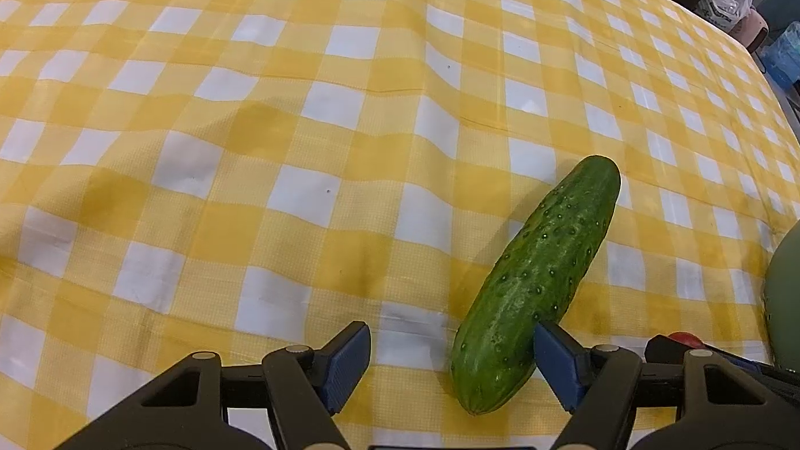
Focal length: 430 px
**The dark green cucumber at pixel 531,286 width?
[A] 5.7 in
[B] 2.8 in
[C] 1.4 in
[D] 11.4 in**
[C]

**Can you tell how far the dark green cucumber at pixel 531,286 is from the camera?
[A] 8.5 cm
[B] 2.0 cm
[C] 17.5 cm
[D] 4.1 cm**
[C]

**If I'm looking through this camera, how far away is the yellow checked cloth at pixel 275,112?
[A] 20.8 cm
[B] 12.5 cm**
[A]

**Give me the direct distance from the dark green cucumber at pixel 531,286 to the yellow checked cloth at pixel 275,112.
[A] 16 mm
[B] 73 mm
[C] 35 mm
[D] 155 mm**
[D]

